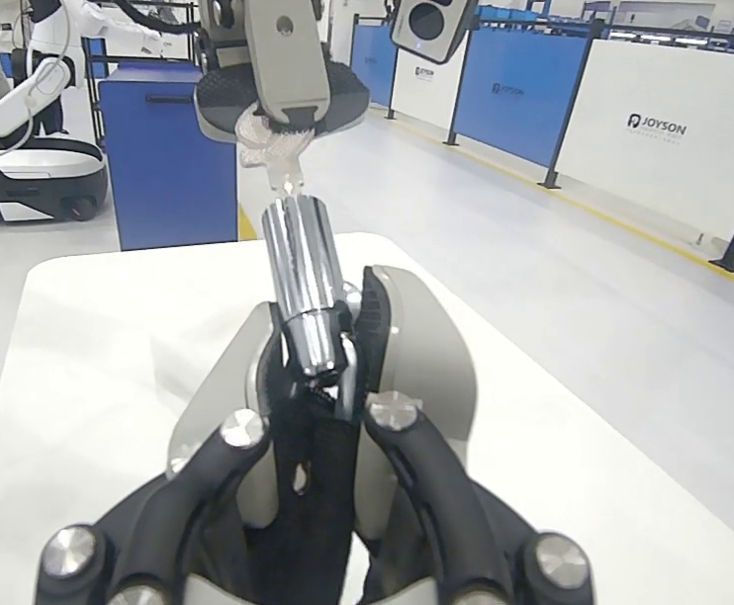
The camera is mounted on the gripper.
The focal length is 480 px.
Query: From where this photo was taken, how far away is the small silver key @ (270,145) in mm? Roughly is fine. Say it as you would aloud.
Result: one hundred forty-one millimetres
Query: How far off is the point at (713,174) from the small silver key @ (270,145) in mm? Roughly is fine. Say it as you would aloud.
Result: three thousand four hundred thirty-five millimetres
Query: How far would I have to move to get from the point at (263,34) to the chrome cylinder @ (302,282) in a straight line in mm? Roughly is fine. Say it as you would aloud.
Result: seventy-eight millimetres
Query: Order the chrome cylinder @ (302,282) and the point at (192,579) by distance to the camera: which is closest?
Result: the point at (192,579)
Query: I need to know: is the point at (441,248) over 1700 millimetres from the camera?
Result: yes
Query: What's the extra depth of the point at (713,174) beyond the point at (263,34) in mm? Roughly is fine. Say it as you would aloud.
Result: two thousand seven hundred forty millimetres
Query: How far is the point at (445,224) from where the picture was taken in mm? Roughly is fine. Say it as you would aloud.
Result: two thousand nine hundred fifty-eight millimetres
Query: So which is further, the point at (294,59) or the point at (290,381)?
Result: the point at (294,59)
